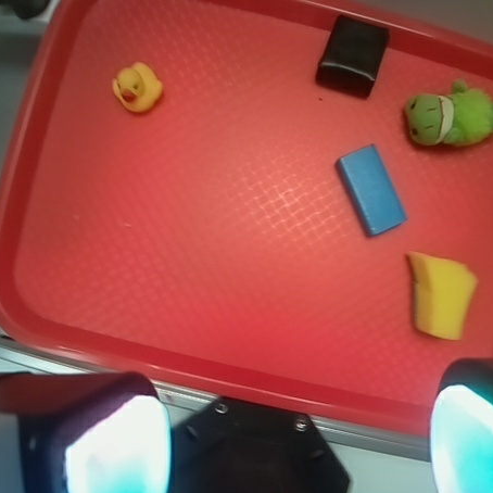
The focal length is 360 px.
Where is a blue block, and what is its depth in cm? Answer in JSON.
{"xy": [362, 168], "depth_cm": 25.6}
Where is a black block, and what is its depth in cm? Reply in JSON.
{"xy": [352, 59], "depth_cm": 24.9}
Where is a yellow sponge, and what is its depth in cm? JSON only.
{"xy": [443, 282], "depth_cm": 24.2}
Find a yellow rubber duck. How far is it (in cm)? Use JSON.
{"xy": [137, 87], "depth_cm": 24.5}
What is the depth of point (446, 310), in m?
0.24
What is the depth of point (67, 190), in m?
0.26
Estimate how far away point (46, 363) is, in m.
0.26
